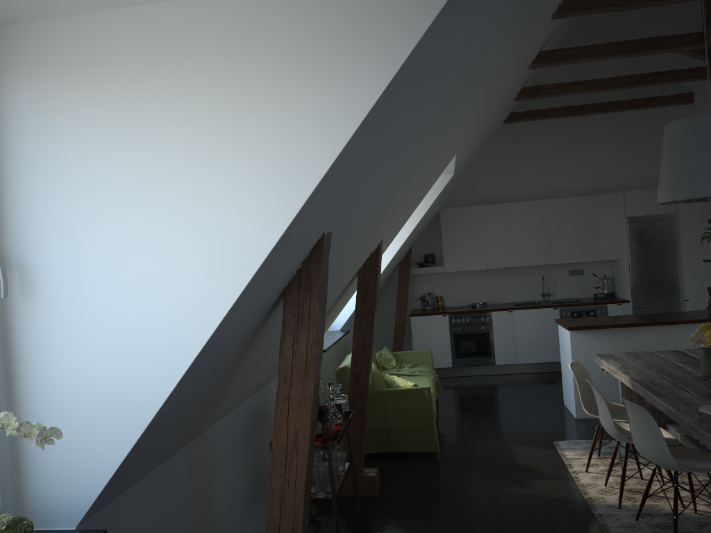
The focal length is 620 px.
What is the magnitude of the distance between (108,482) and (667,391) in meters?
3.26

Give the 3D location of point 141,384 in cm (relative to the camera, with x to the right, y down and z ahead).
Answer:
(-68, 37, 194)

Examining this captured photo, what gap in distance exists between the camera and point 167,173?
1912mm

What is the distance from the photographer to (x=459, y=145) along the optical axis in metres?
5.12

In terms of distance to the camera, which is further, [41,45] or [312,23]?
[41,45]

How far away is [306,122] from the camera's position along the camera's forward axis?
6.05 feet

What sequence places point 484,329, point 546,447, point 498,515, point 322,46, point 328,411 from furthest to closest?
point 484,329 > point 546,447 > point 498,515 > point 328,411 > point 322,46

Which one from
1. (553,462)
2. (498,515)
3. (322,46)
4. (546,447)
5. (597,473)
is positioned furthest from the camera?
(546,447)

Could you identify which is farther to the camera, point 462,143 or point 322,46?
point 462,143

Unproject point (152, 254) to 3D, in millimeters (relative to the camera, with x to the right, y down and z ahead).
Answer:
(-635, -38, 1927)

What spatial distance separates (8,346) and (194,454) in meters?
1.17

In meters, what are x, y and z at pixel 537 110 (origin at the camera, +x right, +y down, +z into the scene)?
(2.53, -2.17, 8.56)

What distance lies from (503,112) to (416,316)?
9.79 ft

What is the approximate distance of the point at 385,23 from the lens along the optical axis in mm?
1805

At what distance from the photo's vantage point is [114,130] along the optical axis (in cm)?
193

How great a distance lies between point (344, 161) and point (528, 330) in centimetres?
694

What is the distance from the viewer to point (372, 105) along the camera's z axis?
1.82 meters

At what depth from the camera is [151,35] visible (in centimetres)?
191

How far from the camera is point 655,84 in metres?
7.14

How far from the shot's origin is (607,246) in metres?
8.45

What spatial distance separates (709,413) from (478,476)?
1.96 meters

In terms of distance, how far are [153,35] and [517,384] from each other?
6811 mm

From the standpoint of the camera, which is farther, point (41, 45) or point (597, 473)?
point (597, 473)
